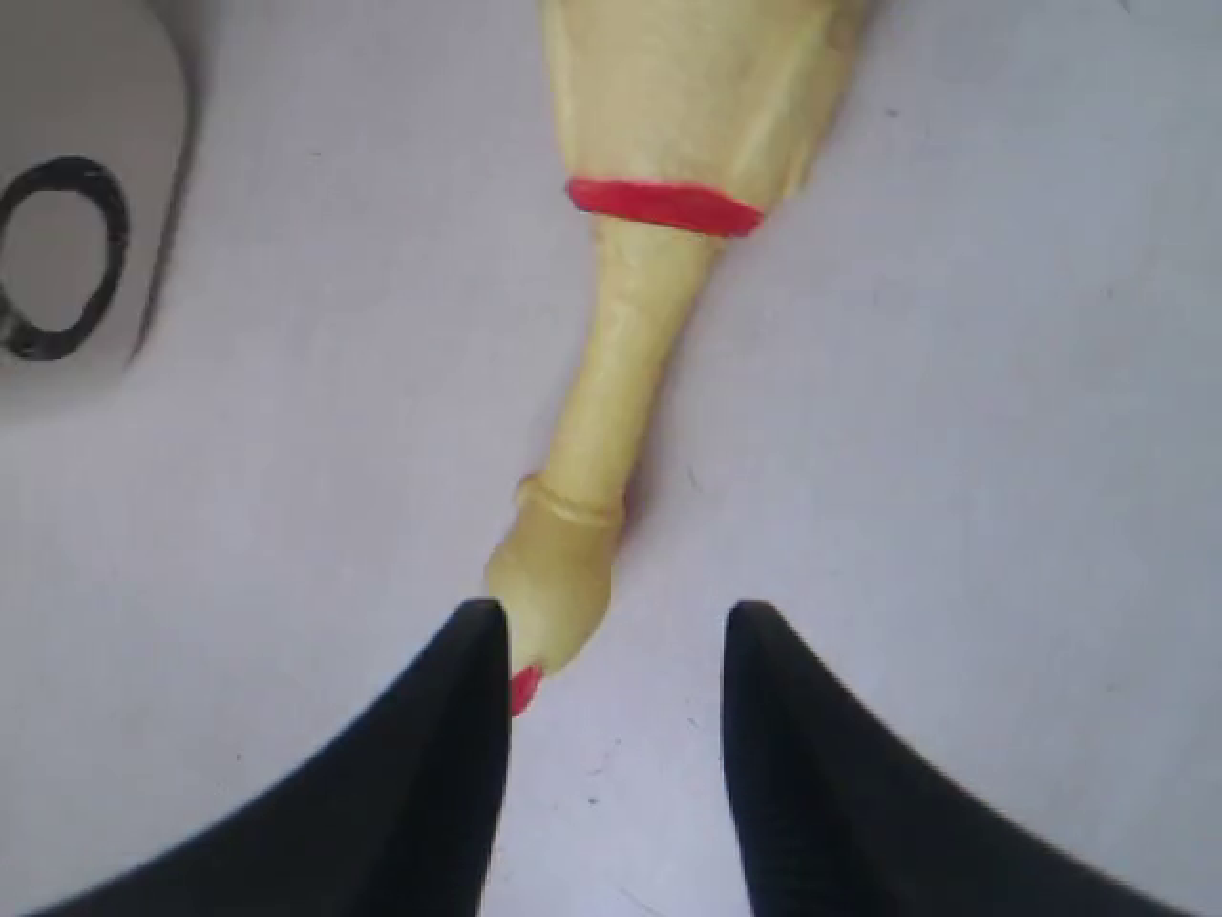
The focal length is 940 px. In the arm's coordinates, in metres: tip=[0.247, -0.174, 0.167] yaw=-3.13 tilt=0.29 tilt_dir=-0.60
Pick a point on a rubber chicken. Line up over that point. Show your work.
Rubber chicken: at (694, 104)
Where the gripper would land: (752, 411)
Gap right in the picture: about -0.012 m
Gap up in the picture: about 0.084 m
Picture right, in the arm's axes = (cos(yaw), sin(yaw)) = (cos(-3.13), sin(-3.13)) = (-1.000, -0.012)
Picture up, in the arm's axes = (-sin(yaw), cos(yaw)) = (0.012, -1.000)
Move = gap right * picture right + gap up * picture up = -0.012 * (-1.000, -0.012) + 0.084 * (0.012, -1.000) = (0.013, -0.084) m
Goal = tip + move = (0.247, -0.174) + (0.013, -0.084) = (0.260, -0.258) m
Length of the move = sqrt(0.013^2 + (-0.084)^2) = 0.085 m
Lined up before the move (within 0.02 m)? 0.085 >= 0.02, so no
